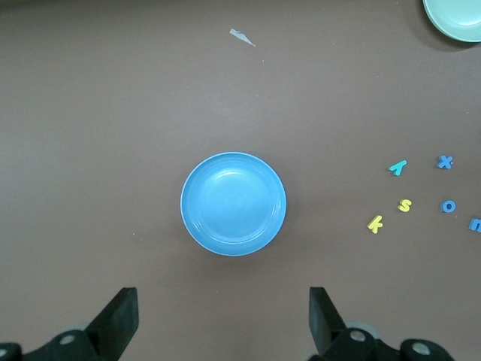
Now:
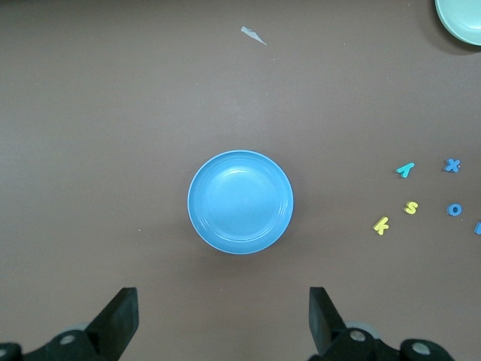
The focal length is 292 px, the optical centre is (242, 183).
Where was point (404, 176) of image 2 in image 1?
[397, 174]
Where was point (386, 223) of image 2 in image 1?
[380, 222]
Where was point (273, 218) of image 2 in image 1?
[267, 219]
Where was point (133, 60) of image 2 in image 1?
[123, 65]
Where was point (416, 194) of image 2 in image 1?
[410, 191]
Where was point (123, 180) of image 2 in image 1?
[116, 184]
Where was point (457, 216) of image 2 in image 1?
[451, 212]
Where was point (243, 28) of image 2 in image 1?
[231, 31]
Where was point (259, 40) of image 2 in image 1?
[248, 41]
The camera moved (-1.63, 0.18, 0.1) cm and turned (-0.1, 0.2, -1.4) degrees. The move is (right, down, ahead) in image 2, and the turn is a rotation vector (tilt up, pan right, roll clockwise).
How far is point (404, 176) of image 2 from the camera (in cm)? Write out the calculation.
In image 1: (397, 174)
Lens distortion: small
With the camera's turn undone = (397, 174) rotated by (0.1, -0.2, 1.4) degrees = (396, 177)
Parallax in x = 396 − 404 = -8 px, too small to triangulate
Depth by eye ≈ 56.5 cm
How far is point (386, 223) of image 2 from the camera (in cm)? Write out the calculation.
In image 1: (380, 222)
Lens distortion: small
With the camera's turn undone = (380, 222) rotated by (0.1, -0.2, 1.4) degrees = (378, 225)
Parallax in x = 378 − 386 = -8 px, too small to triangulate
Depth by eye ≈ 57.6 cm
